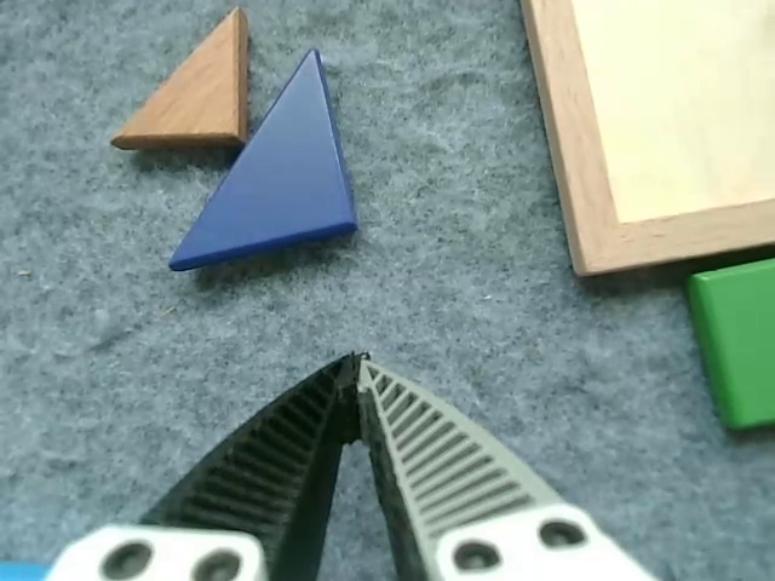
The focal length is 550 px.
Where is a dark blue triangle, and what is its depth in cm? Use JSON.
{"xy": [279, 183], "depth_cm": 13.3}
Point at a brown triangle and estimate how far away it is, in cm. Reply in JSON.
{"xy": [193, 92], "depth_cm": 13.8}
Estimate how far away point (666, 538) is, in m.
0.126
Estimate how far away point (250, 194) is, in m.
0.134
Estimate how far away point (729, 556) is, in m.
0.124
